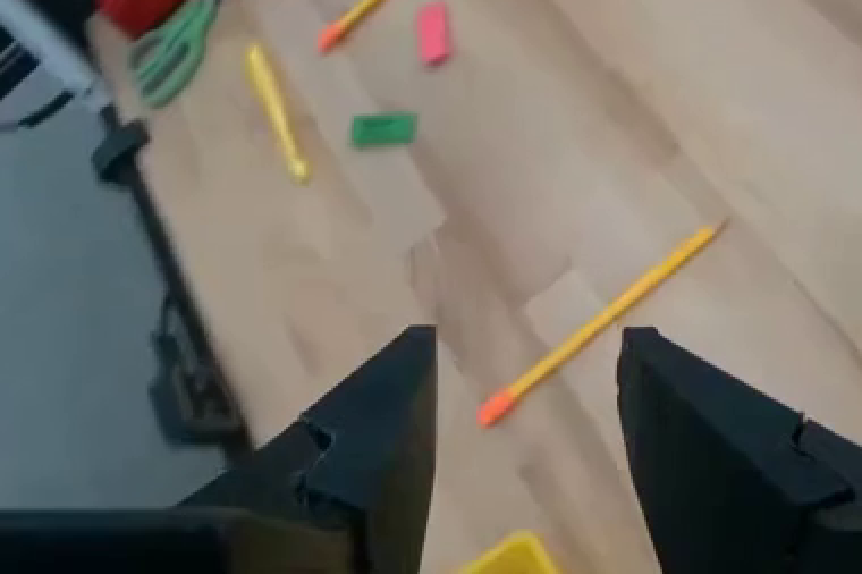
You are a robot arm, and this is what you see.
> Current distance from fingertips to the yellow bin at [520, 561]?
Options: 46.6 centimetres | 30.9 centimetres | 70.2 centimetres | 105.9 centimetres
30.9 centimetres
